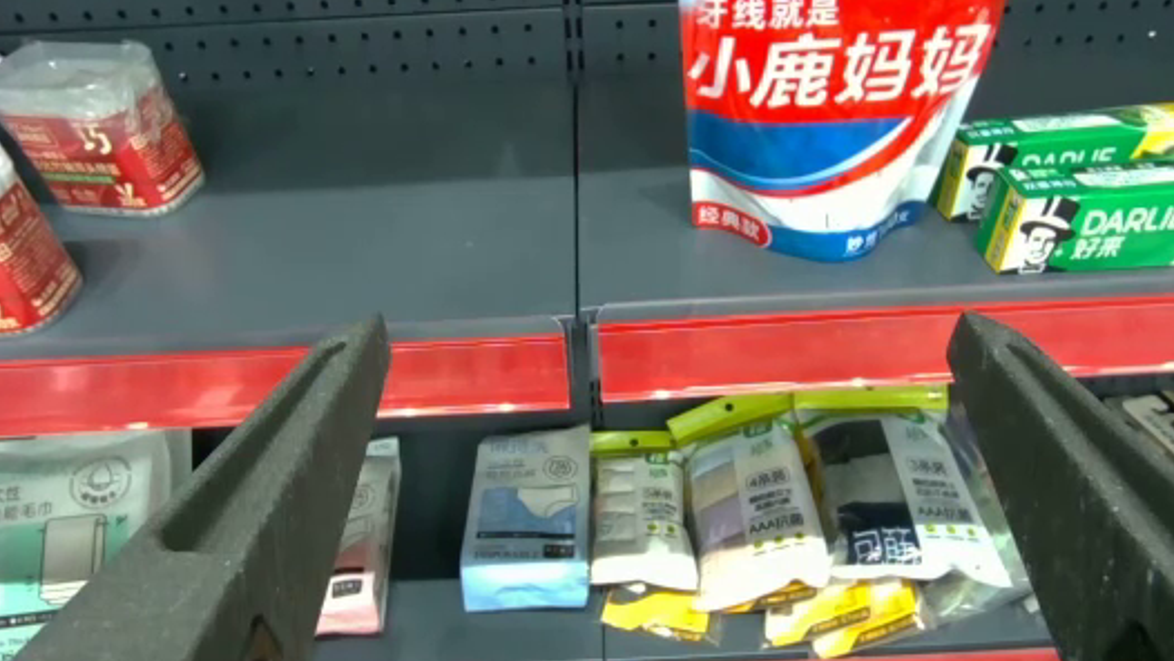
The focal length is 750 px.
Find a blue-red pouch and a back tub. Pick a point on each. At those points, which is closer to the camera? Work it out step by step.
Blue-red pouch: pixel (847, 97), depth: about 34.0 cm
Back tub: pixel (90, 117), depth: about 40.9 cm
Comparison: 34.0 < 40.9
Closer to the camera: blue-red pouch
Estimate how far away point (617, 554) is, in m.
0.696
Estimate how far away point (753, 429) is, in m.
0.773
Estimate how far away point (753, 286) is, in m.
0.376
